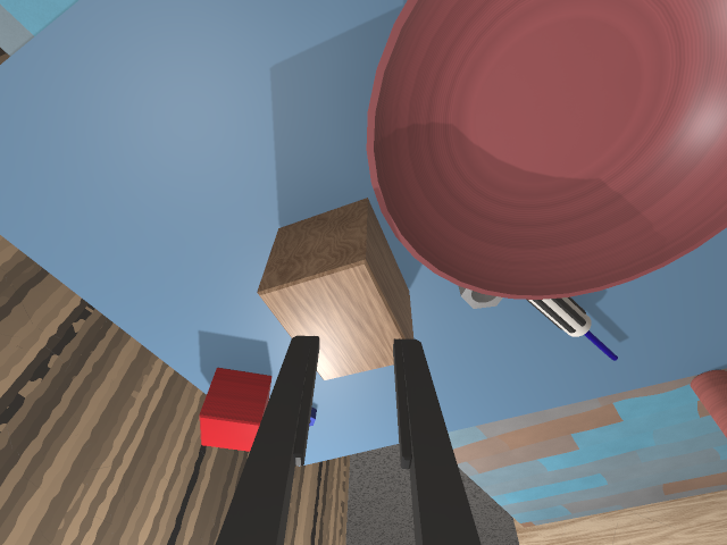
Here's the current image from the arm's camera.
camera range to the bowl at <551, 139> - 20.2 cm
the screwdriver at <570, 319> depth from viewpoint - 26.2 cm
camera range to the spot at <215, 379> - 32.2 cm
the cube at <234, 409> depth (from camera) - 30.7 cm
